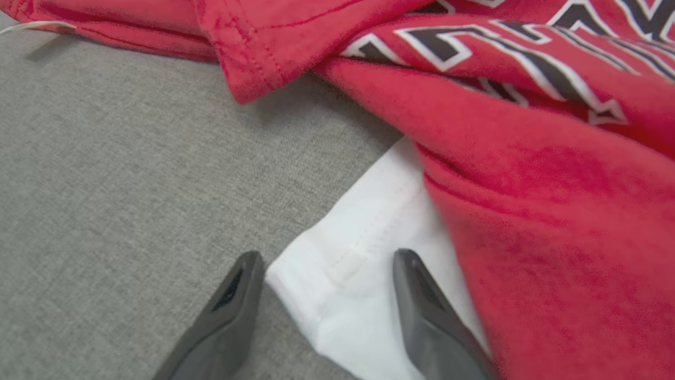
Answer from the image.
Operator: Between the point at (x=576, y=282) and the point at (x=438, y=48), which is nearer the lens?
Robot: The point at (x=576, y=282)
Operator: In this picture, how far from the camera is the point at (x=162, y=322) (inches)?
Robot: 3.4in
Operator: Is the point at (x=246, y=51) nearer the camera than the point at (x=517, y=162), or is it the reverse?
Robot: The point at (x=517, y=162)
